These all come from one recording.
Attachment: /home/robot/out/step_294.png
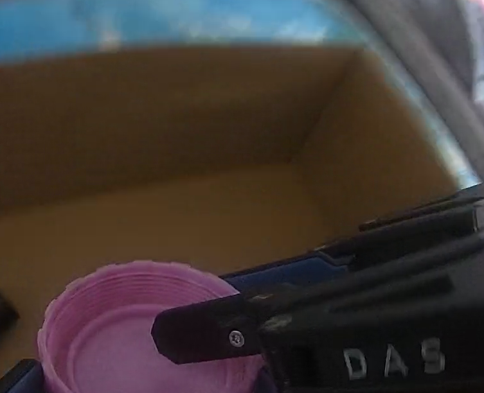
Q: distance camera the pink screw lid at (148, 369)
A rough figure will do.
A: approximately 14 centimetres
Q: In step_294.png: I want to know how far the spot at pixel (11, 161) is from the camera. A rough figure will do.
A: approximately 20 centimetres
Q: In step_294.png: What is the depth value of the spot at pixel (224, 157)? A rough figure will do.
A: approximately 28 centimetres
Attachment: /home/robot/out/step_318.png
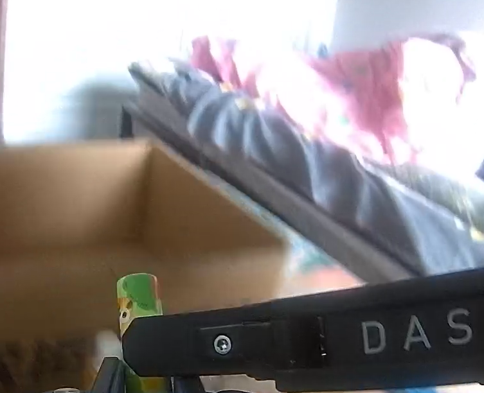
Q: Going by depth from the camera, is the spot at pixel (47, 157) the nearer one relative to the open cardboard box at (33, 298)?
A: no
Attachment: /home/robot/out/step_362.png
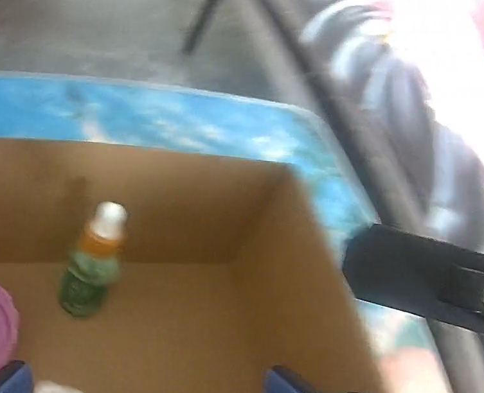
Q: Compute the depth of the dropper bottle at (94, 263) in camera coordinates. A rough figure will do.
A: approximately 25 centimetres
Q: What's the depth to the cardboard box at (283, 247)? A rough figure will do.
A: approximately 31 centimetres
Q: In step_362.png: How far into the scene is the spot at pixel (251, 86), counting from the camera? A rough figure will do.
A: approximately 144 centimetres
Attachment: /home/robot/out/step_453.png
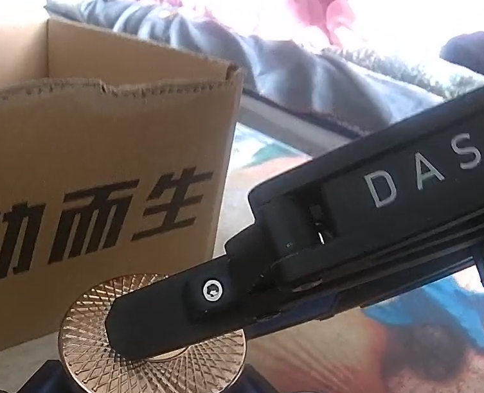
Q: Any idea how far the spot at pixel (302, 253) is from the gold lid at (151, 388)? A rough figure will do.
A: approximately 6 centimetres
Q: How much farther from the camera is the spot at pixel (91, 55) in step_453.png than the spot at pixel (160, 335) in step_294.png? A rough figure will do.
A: 15 centimetres
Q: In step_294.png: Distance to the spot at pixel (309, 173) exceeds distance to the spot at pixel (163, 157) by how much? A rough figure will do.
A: approximately 5 centimetres
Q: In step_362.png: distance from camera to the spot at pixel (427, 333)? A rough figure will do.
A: approximately 43 centimetres
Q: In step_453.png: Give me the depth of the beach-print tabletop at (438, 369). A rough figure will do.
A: approximately 21 centimetres
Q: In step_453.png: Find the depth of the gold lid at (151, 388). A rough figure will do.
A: approximately 11 centimetres
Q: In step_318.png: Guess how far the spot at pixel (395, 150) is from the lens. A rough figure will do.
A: approximately 81 centimetres
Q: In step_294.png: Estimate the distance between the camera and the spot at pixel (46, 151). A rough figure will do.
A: approximately 21 centimetres
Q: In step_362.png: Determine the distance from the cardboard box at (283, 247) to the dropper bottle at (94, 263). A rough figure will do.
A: approximately 12 centimetres
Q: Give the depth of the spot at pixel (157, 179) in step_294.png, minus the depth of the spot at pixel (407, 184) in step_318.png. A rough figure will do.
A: -37 centimetres
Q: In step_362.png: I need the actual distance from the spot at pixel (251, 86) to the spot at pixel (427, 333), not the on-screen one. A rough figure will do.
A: approximately 112 centimetres
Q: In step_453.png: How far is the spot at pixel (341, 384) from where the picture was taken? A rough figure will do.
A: approximately 19 centimetres
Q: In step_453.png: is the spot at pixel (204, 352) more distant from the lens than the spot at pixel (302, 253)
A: yes
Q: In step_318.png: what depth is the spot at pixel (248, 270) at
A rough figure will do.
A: approximately 28 centimetres
